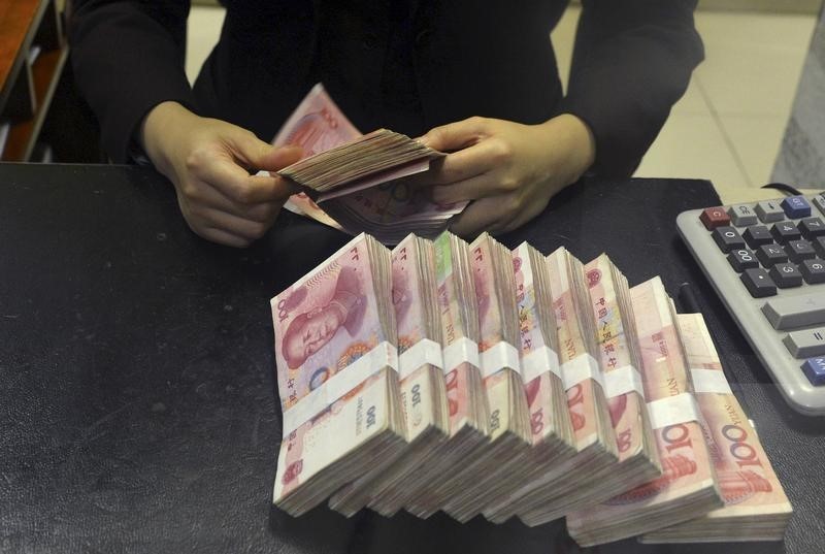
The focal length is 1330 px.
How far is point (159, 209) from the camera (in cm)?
105.8
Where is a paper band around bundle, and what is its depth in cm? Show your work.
Location: (340, 385)
Edges: (284, 424), (395, 348)
Size in pixels = sqrt((395 - 284)^2 + (424 - 348)^2) = 135 px
Actual size ≈ 8.5 cm
Depth = focal length * actual size / size in pixels = 1330 * 8.5 / 135 = 83.7 cm
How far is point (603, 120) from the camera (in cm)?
114.6
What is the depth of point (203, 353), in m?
0.913
